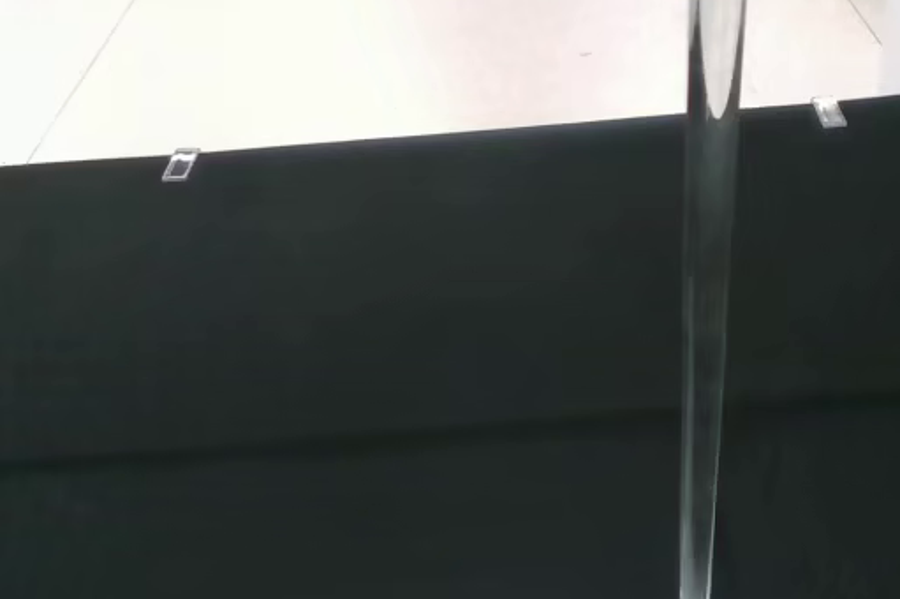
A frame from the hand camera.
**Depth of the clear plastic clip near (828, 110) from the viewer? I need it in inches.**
34.0 inches or so.

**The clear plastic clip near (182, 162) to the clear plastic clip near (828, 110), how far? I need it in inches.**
Roughly 20.3 inches in a straight line.

